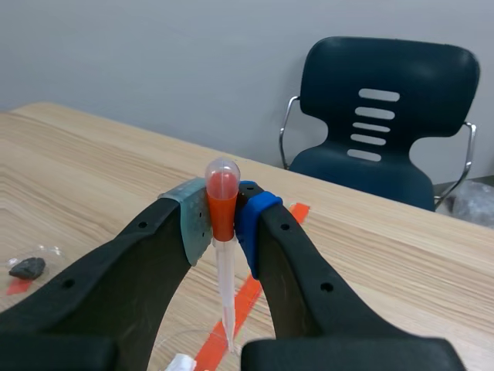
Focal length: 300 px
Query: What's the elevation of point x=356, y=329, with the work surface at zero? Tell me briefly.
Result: Its height is 8.6 in.
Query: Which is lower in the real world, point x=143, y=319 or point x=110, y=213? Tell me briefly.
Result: It's point x=110, y=213.
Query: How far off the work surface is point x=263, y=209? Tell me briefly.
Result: Its height is 8.1 in.
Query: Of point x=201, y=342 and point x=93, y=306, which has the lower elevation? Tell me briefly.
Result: It's point x=201, y=342.
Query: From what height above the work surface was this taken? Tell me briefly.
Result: The camera is at 10.7 in.
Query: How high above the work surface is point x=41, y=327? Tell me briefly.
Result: Its height is 8.7 in.
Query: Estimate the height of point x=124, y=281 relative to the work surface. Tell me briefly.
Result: Its height is 8.3 in.
